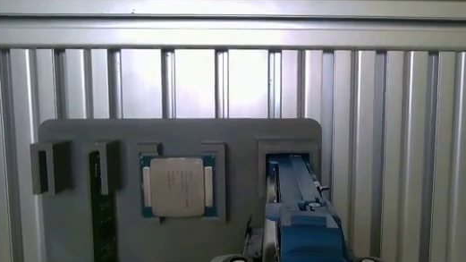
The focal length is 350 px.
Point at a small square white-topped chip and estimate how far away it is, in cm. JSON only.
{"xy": [177, 177], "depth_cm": 24.2}
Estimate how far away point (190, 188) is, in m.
0.243
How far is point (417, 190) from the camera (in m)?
0.272
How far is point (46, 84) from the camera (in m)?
0.256
